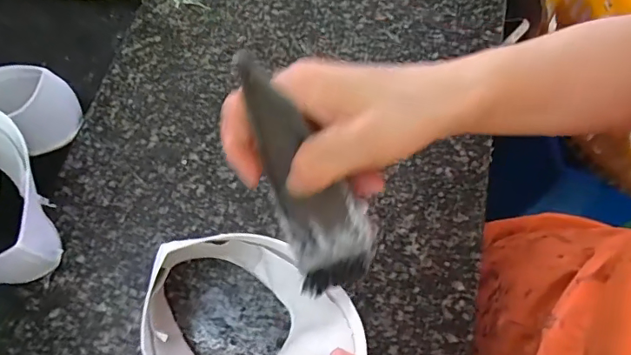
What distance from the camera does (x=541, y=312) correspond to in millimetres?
387

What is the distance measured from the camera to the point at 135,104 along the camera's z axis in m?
0.428

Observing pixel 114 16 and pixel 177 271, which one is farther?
pixel 114 16

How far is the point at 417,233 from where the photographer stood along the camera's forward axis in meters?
0.375

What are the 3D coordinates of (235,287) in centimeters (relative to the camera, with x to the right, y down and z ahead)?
(-6.0, 8.3, 36.4)

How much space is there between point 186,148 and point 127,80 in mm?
92

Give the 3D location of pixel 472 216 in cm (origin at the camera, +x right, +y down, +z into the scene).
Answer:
(12.3, 3.0, 38.0)

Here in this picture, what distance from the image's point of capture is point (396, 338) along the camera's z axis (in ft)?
1.139

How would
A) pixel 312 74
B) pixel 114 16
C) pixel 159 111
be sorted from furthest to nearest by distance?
1. pixel 114 16
2. pixel 159 111
3. pixel 312 74

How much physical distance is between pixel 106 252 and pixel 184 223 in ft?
0.207

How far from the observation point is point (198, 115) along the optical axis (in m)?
0.421

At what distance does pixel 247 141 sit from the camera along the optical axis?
24.6cm

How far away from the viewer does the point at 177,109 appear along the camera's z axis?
1.390ft

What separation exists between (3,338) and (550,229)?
48.4cm

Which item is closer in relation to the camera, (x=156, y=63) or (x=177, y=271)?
(x=177, y=271)

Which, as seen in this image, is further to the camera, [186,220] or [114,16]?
[114,16]

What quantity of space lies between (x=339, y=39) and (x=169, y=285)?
0.263 meters

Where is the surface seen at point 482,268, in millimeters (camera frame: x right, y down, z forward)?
(165, 90, 478)

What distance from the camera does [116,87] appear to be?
1.427ft

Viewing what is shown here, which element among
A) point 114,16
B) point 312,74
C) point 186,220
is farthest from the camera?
point 114,16

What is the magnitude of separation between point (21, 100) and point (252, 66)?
272mm

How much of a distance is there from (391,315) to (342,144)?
0.174 metres

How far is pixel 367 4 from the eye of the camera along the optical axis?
46.5 cm
